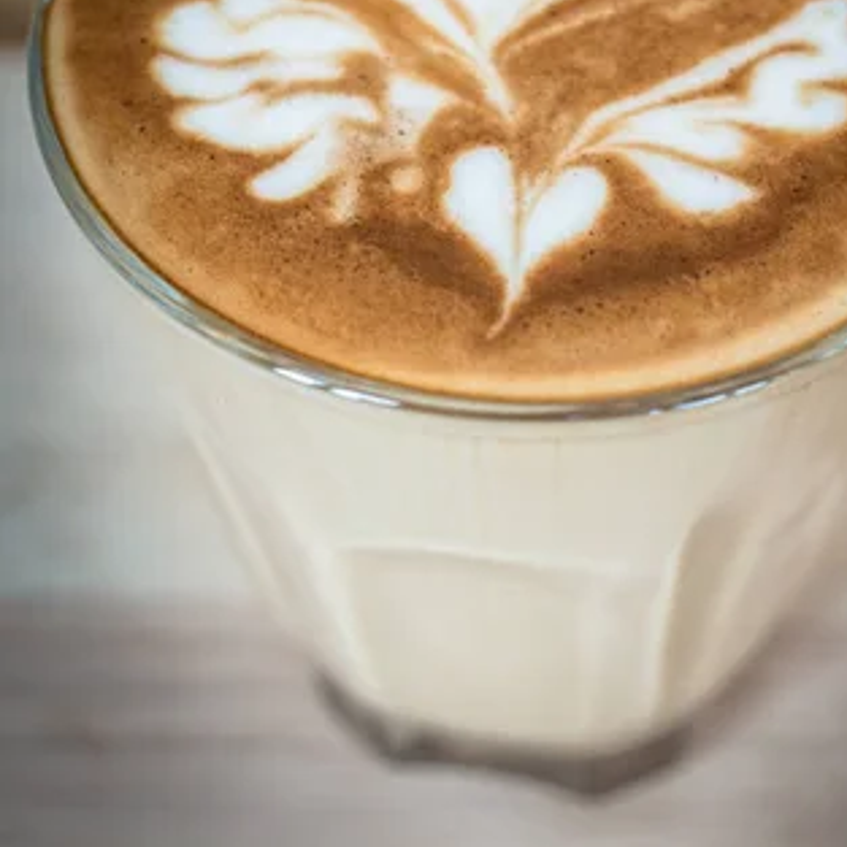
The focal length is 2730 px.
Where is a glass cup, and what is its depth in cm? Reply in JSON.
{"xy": [534, 510], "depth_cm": 24.4}
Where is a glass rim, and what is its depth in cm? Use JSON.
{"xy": [523, 409], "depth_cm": 22.9}
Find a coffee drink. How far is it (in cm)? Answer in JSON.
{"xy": [534, 188], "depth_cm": 24.7}
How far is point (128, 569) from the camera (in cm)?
30.7
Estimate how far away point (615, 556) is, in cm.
25.6
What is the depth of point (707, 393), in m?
0.231
